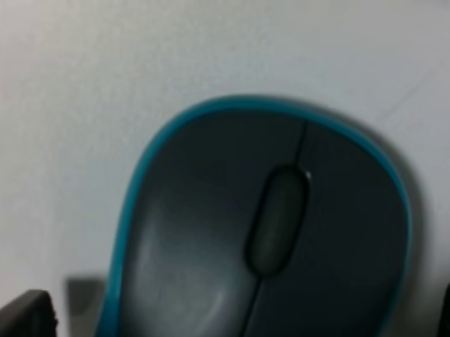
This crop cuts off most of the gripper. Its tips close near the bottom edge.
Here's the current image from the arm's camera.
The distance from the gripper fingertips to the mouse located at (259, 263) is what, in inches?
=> 1.5
